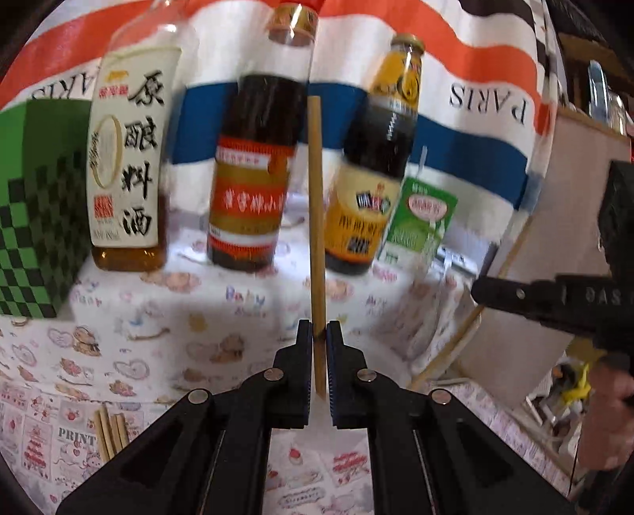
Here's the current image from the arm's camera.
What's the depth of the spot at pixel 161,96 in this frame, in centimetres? Its depth is about 9.8 cm.
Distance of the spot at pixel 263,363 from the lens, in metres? The spot at pixel 263,363 sits about 0.218 m away.
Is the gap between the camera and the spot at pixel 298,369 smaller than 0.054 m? No.
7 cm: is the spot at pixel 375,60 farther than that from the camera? Yes.
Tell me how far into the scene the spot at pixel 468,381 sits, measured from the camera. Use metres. The spot at pixel 468,381 sits about 0.329 m away.
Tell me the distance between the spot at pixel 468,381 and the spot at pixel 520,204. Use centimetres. approx 30.6 cm
